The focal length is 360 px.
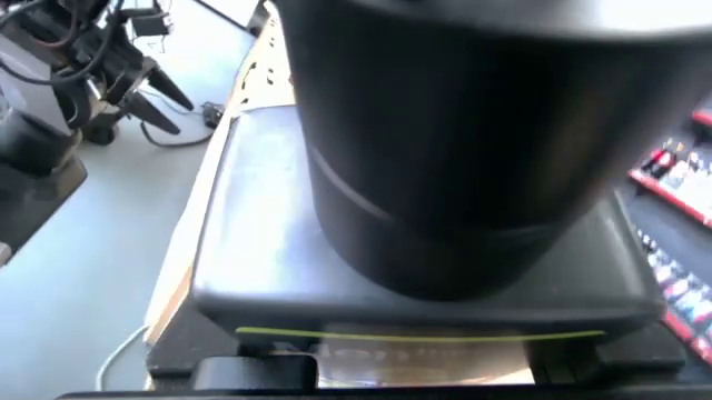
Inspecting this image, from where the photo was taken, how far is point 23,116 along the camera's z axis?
45.3 cm

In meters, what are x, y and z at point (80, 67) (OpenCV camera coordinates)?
(-0.322, -0.158, 0.421)

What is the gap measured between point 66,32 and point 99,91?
70 mm

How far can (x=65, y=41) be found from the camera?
399 millimetres

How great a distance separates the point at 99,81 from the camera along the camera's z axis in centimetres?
43.3

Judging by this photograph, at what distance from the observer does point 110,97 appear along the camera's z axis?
42.7cm

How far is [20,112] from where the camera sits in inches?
17.63

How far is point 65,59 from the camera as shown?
0.412 m

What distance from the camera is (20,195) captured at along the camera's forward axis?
0.505 meters

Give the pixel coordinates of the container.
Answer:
(446, 145)

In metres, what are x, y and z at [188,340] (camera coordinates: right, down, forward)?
(-0.034, 0.029, 0.075)

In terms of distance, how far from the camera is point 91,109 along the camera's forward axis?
46.2 centimetres
